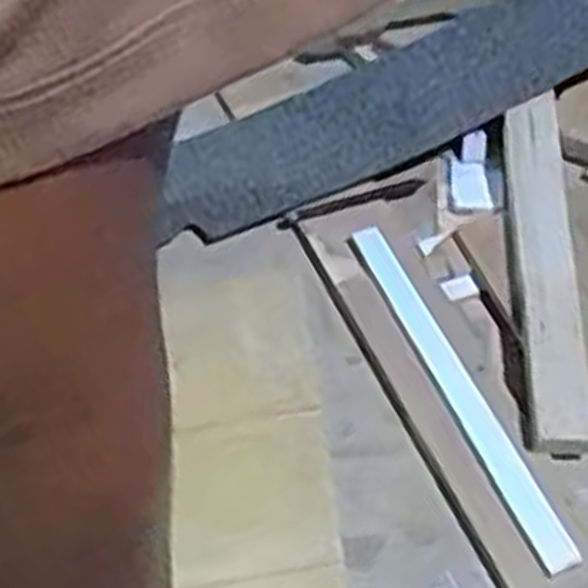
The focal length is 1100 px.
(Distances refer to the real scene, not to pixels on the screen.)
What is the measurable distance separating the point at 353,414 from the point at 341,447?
0.077 ft

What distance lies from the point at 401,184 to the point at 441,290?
10.2cm

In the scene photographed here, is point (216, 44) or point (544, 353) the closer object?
point (216, 44)

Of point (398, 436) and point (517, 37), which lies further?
point (517, 37)

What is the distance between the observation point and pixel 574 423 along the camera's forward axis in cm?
59.3

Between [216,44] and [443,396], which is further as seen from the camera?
[443,396]

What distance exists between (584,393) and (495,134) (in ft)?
0.728

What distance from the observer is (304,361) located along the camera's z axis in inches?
26.66

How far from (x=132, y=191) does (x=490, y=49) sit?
23.13 inches

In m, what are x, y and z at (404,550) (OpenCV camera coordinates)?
(0.059, 0.139, 0.583)

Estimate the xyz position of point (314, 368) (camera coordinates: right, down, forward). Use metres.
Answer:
(0.013, 0.046, 0.673)

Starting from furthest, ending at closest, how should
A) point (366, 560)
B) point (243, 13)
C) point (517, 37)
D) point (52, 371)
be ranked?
point (517, 37) > point (366, 560) > point (52, 371) > point (243, 13)

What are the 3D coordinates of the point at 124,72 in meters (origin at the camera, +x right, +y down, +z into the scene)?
(-0.032, -0.043, 0.227)

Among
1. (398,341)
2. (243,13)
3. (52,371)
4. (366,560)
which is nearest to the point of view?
(243,13)

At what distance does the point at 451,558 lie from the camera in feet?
1.902

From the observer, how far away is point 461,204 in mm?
745

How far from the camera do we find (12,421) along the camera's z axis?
0.273m

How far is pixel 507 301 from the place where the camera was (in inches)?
26.44

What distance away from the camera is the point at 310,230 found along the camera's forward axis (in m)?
0.725

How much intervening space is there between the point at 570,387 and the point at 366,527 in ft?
0.462

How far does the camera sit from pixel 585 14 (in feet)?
2.587

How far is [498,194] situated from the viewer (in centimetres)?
73.6

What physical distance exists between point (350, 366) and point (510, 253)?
123mm
